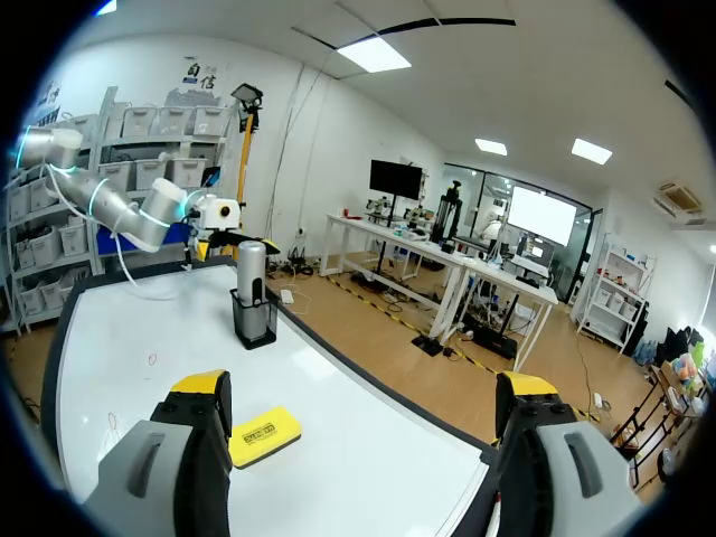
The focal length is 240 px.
### Tell me: the eraser near (265, 436) or the surface at (269, 341), which is nearer the camera? Answer in JSON.
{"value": "eraser near (265, 436)"}

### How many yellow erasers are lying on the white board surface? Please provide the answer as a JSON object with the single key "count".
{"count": 1}

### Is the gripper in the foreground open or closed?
Open

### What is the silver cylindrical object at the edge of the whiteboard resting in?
A black holder

### How far does the surface at (262, 227) lie from the point of view of this shot? I need it in centimeters. No need to be exact. Answer in JSON.
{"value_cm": 257}

### Estimate depth: the surface at (196, 335). I need it in centimeters. No need to be exact. Answer in JSON.
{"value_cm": 38}

### Find the depth of the surface at (285, 220). I need it in centimeters. No need to be exact. Answer in JSON.
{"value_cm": 279}

